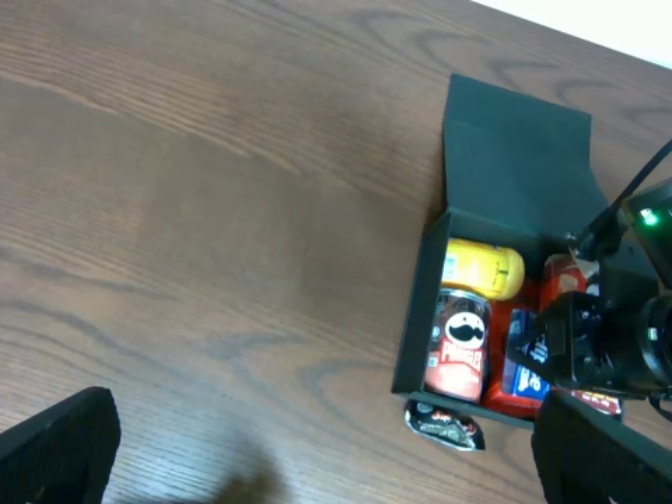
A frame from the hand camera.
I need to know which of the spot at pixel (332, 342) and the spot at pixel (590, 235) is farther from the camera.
The spot at pixel (332, 342)
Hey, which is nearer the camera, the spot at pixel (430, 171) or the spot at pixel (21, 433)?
The spot at pixel (21, 433)
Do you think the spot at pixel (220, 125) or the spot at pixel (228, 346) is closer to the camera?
The spot at pixel (228, 346)
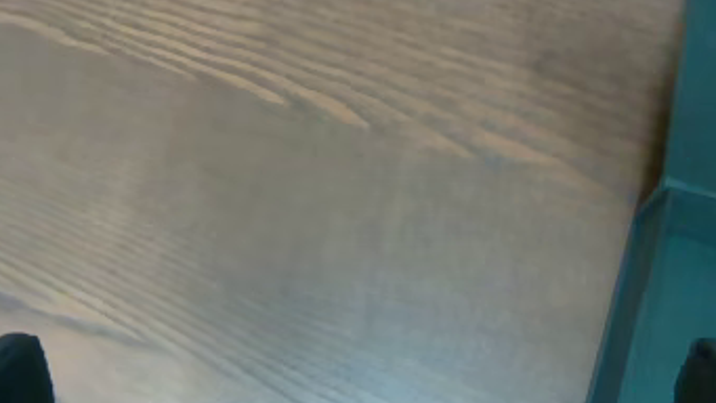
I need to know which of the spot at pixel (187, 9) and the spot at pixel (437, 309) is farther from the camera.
The spot at pixel (187, 9)
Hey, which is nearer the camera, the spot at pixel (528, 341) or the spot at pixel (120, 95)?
The spot at pixel (528, 341)
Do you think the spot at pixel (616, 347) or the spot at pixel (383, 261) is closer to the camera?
The spot at pixel (616, 347)
